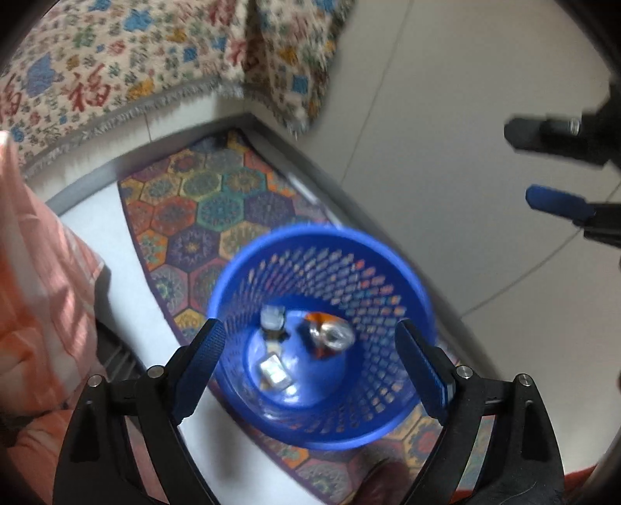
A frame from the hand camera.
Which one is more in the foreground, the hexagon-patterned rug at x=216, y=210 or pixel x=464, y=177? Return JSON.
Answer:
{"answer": "pixel x=464, y=177"}
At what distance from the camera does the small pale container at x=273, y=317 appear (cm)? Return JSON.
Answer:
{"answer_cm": 41.9}
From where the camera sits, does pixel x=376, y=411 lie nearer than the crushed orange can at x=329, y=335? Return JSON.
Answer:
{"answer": true}
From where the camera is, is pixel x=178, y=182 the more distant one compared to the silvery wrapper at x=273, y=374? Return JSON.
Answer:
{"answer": true}
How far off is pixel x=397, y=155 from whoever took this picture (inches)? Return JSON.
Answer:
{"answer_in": 15.7}
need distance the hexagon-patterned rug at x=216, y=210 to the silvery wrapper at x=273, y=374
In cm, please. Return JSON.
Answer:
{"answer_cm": 44.6}
